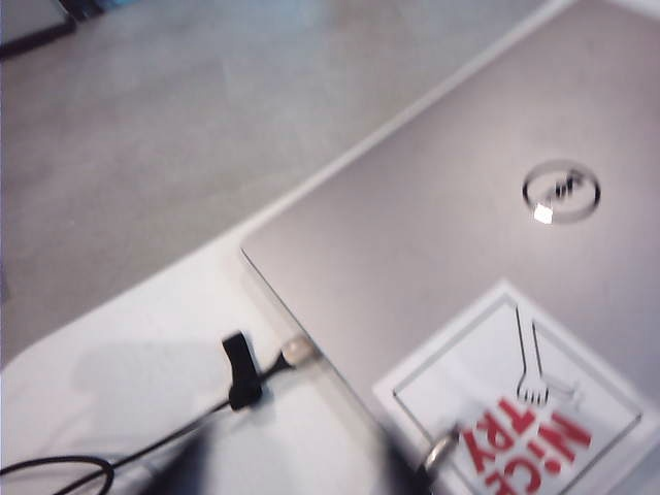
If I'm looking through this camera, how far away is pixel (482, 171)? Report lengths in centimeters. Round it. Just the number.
29
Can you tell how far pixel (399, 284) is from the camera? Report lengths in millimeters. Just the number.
260
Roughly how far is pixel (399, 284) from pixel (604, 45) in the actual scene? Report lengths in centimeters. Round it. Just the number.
23
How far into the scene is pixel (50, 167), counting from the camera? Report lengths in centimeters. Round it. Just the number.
157
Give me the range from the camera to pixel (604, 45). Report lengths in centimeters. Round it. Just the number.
32
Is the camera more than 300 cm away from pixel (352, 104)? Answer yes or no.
no
